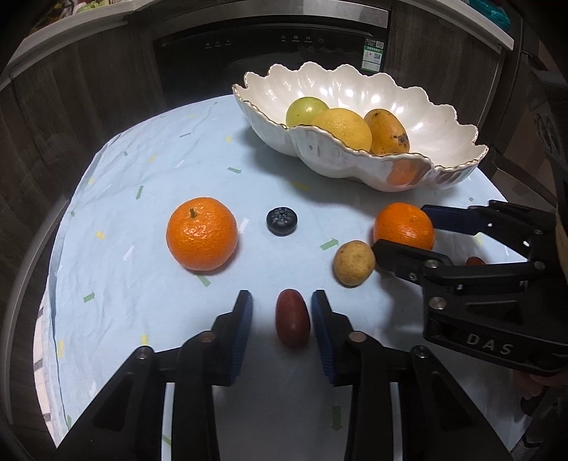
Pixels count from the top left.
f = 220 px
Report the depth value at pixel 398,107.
Approx. 250 mm.
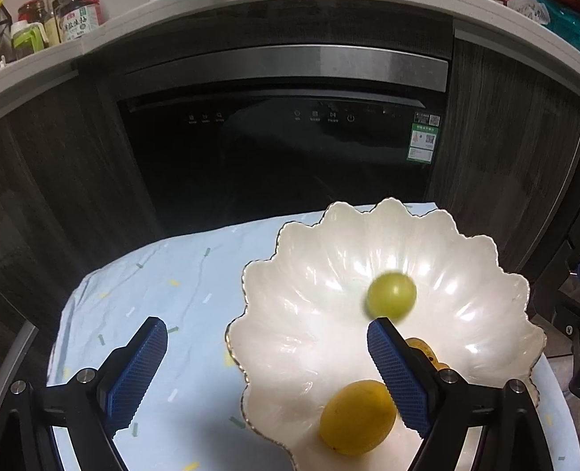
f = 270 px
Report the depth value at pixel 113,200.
Approx. 512 mm.
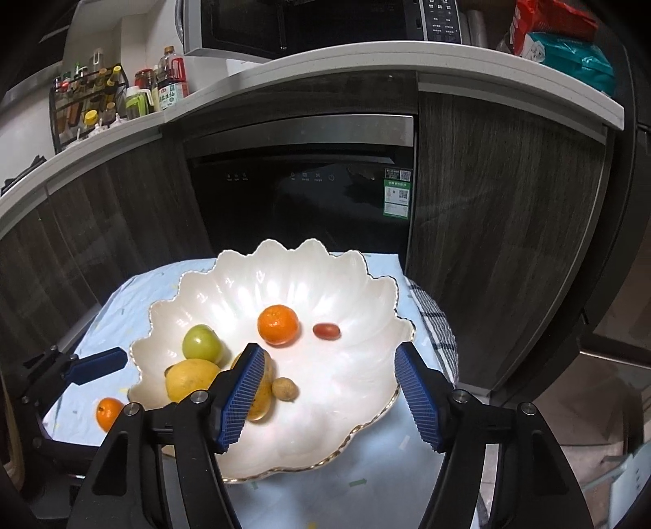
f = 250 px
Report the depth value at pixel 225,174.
Approx. 527 mm.
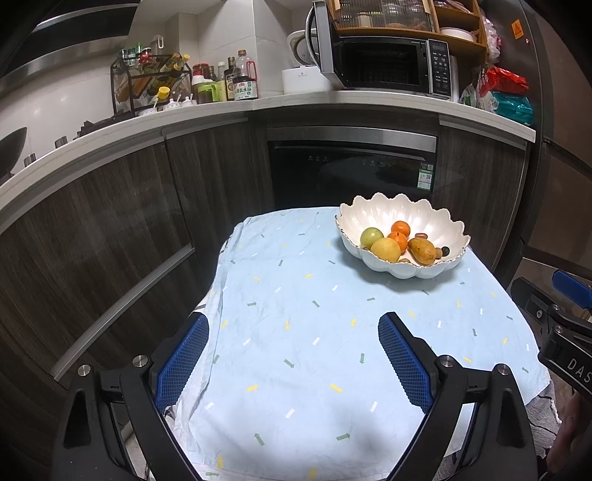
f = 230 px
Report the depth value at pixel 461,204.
Approx. 568 mm.
